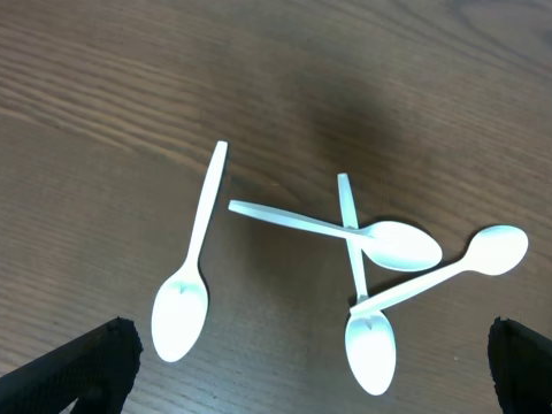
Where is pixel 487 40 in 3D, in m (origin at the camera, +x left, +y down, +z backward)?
(-0.211, -0.166, -0.354)

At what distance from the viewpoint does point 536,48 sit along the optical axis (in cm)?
35.3

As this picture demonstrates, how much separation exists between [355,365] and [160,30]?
0.33 metres

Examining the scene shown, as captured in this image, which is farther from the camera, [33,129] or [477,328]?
[33,129]

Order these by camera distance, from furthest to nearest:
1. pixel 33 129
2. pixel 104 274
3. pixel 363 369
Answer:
pixel 33 129, pixel 104 274, pixel 363 369

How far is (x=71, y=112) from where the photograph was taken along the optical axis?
320 mm

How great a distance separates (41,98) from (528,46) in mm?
454

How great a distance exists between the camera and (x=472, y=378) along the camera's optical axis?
267 mm

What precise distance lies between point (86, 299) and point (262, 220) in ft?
0.45

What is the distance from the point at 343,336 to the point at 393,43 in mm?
272

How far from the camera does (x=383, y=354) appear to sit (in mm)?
264

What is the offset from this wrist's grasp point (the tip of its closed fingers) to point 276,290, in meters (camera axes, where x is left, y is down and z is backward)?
(0.007, 0.029, -0.188)

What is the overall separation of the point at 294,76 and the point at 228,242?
16.0cm

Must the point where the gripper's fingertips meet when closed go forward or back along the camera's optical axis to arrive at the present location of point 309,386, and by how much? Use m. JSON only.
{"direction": "forward", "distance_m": 0.170}

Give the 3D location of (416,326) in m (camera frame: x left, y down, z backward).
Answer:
(-0.108, 0.091, -0.277)

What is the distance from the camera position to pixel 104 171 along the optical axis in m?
0.31

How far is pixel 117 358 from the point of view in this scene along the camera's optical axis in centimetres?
9.0

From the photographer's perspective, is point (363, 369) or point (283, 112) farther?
point (283, 112)

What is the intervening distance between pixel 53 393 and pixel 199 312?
207mm

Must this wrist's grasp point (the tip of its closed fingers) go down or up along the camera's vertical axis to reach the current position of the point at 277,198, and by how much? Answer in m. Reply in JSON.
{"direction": "up", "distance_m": 0.041}

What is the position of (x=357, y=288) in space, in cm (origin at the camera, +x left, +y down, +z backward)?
(-6.3, 6.2, -28.2)

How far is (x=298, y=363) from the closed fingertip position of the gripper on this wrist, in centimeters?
19.1

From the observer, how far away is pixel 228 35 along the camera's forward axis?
13.61 inches

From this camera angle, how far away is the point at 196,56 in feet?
1.11

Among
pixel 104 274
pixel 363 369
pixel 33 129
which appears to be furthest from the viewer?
pixel 33 129

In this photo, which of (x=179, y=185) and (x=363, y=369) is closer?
(x=363, y=369)

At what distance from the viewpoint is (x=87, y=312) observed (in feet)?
0.91
